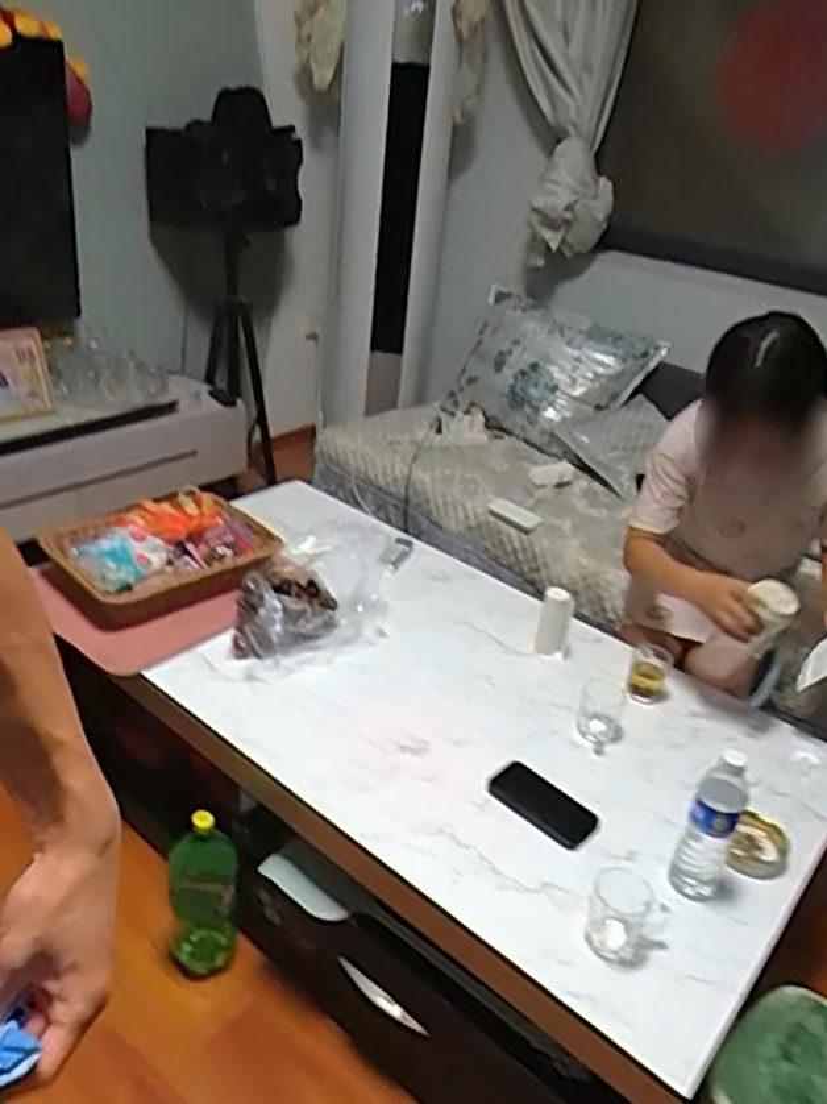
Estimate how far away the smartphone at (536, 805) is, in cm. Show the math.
Edge pixels: (495, 773), (588, 838)
Physical span across the view ≈ 16.5 cm
Span in the image = √((588 - 495)² + (838 - 773)²) = 113 px
Focal length ≈ 840 px
Distance from the camera = focal length · physical span / span in the image = 840 · 16.5 / 113 = 122.7 cm
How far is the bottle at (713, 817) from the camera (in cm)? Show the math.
Edge pixels: (737, 751), (685, 897)
Physical span across the view ≈ 20.4 cm
Span in the image = √((737 - 685)² + (897 - 751)²) = 155 px
Distance from the camera = focal length · physical span / span in the image = 840 · 20.4 / 155 = 110.6 cm
